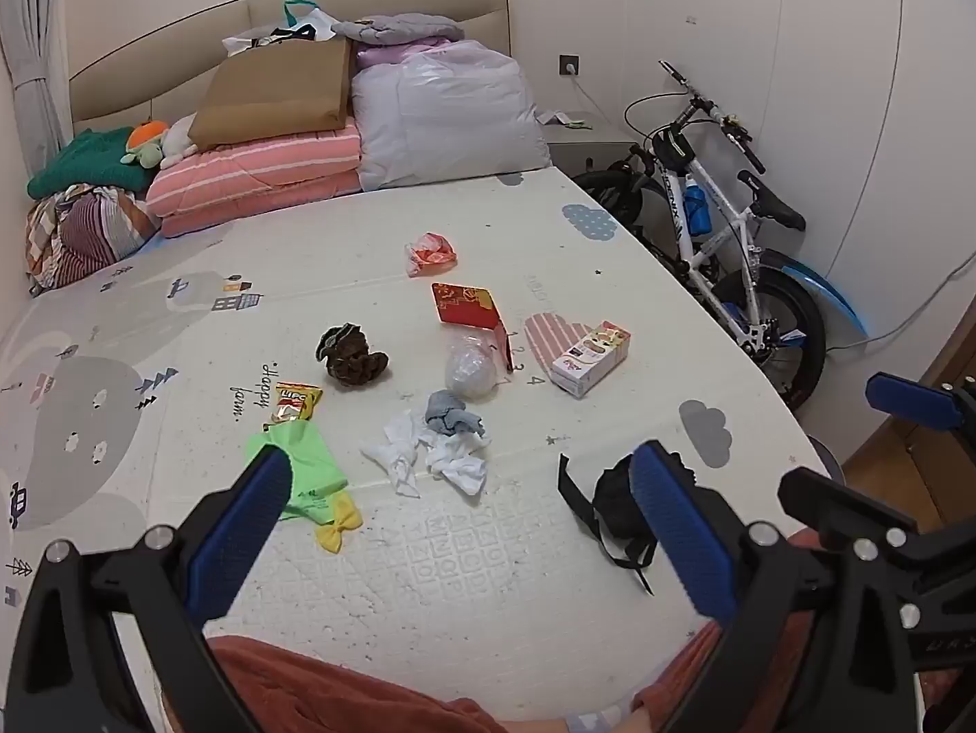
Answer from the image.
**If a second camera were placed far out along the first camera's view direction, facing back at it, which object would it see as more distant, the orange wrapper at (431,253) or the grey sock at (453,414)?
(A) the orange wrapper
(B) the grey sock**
(B)

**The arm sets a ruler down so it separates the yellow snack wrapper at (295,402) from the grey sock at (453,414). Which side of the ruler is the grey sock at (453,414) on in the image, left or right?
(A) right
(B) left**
(A)

